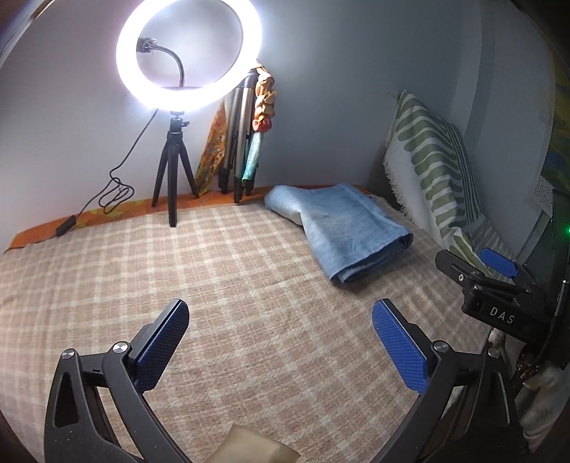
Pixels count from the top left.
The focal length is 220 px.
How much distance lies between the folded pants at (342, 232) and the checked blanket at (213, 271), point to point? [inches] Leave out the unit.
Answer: 9.0
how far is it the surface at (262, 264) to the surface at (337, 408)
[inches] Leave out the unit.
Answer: 8.9
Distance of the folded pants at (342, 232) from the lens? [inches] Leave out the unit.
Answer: 15.0
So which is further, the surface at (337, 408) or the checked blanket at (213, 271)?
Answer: checked blanket at (213, 271)
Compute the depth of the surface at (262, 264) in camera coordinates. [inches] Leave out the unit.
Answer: 12.9
